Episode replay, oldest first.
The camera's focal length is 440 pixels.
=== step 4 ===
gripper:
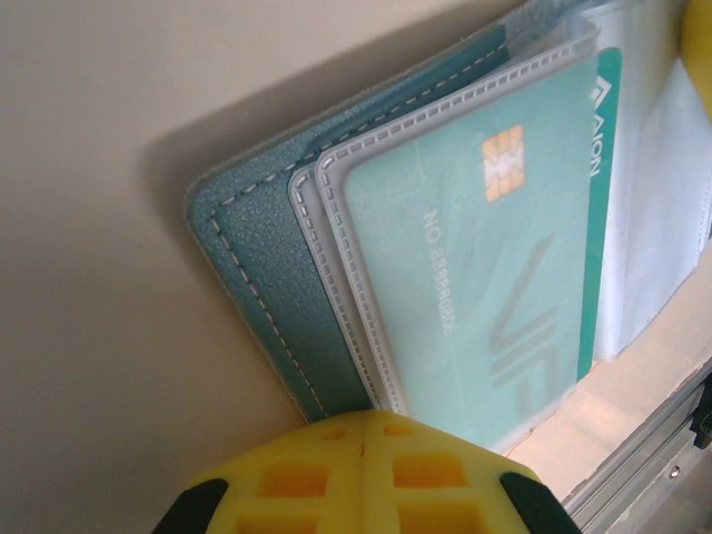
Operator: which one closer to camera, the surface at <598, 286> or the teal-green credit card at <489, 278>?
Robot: The teal-green credit card at <489, 278>.
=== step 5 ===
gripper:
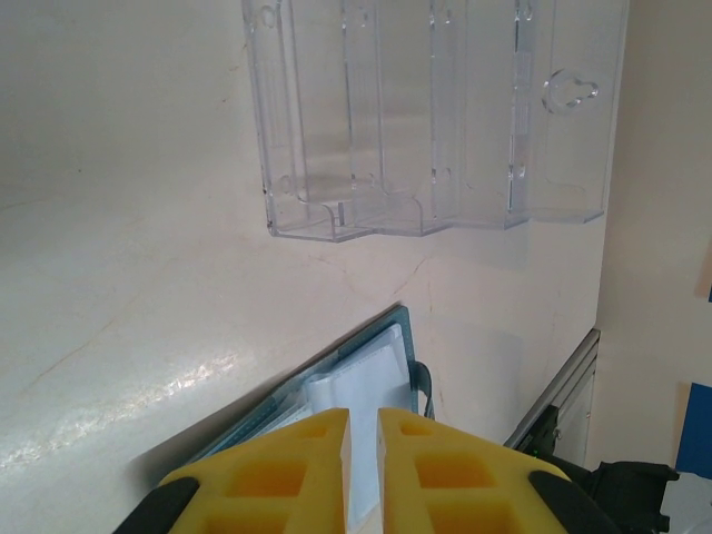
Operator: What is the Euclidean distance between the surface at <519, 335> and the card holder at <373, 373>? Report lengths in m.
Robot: Around 0.232 m, point to point.
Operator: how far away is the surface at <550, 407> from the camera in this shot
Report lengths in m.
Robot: Approximately 0.523 m.
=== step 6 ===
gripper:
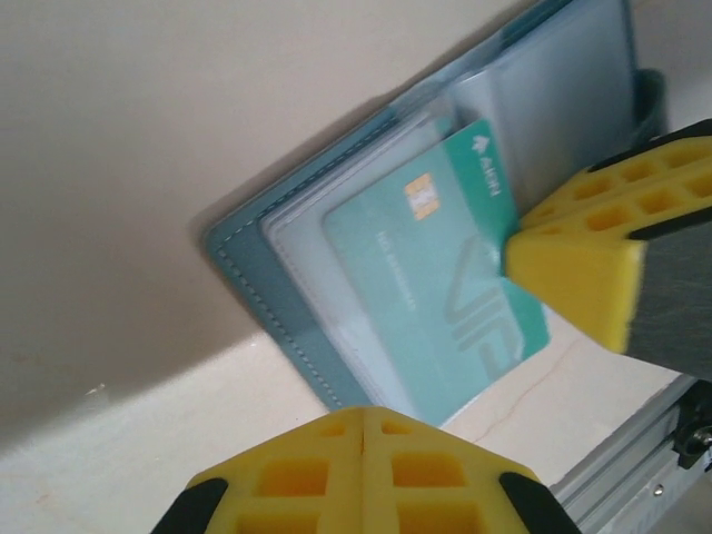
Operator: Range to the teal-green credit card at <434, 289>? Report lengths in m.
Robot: 0.131 m.
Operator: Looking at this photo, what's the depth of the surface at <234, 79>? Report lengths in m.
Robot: Depth: 0.094 m.
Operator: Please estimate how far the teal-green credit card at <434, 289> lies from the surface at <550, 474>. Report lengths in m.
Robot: My estimate is 0.159 m.
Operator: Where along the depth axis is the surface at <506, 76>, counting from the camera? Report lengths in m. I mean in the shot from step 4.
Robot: The camera is 0.068 m from the surface at <506, 76>.
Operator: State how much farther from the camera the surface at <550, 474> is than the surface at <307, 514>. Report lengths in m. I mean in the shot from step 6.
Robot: I'd say 0.167 m.
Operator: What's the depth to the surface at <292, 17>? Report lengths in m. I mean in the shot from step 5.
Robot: Around 0.169 m.
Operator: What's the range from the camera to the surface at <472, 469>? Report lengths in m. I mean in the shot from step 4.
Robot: It's roughly 0.065 m from the lens.
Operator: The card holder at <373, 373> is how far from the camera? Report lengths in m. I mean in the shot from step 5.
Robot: Maybe 0.232 m.
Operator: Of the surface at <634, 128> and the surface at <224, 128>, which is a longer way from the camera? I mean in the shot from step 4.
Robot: The surface at <634, 128> is more distant.
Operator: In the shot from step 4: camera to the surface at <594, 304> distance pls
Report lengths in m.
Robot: About 0.111 m from the camera.
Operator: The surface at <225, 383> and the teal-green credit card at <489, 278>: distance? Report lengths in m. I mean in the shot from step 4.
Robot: Somewhere around 0.051 m.
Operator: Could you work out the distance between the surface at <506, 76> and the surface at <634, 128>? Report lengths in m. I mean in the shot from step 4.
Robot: About 0.047 m, straight-line.
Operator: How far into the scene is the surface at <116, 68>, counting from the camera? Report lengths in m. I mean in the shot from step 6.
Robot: I'd estimate 0.082 m.
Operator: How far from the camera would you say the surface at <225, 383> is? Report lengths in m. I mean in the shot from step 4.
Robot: About 0.069 m.
